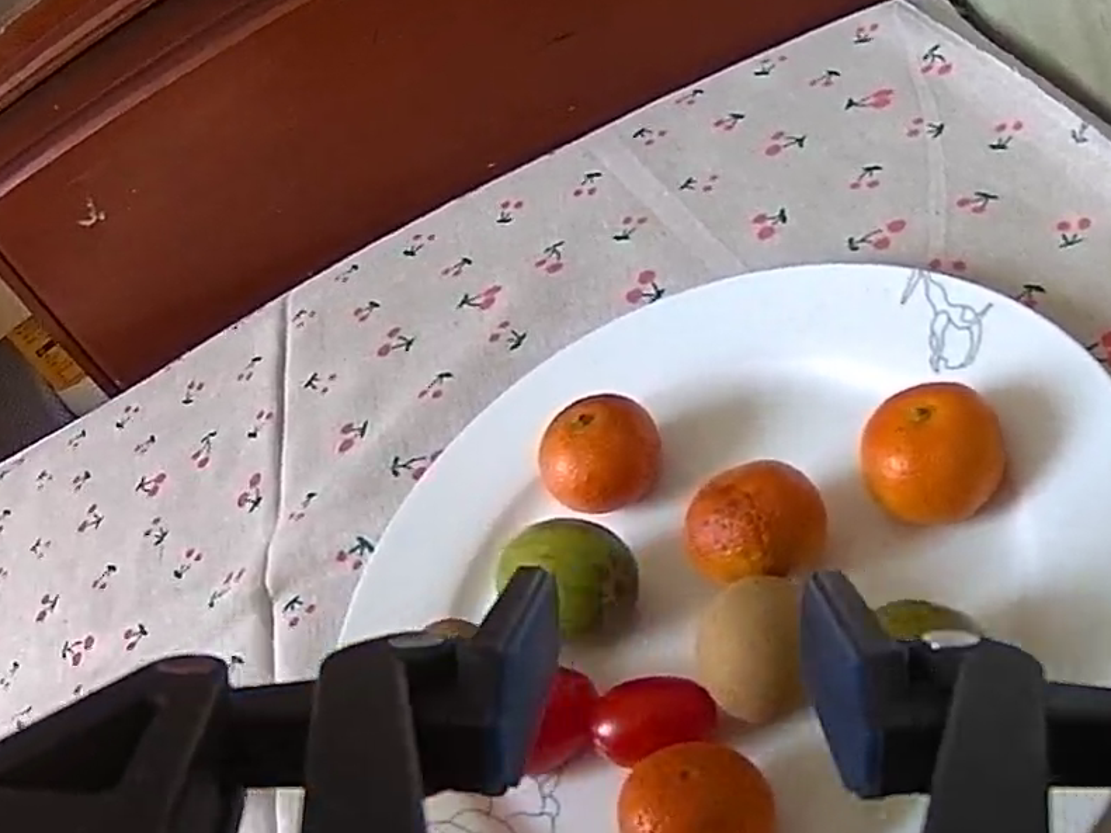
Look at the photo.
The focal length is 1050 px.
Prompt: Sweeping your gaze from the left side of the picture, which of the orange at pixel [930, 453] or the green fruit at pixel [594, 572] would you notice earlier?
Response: the green fruit

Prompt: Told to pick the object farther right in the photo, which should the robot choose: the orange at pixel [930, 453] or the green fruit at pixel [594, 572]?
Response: the orange

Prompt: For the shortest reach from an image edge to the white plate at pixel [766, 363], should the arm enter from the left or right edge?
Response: right

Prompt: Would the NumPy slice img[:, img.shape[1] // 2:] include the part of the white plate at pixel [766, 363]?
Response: yes

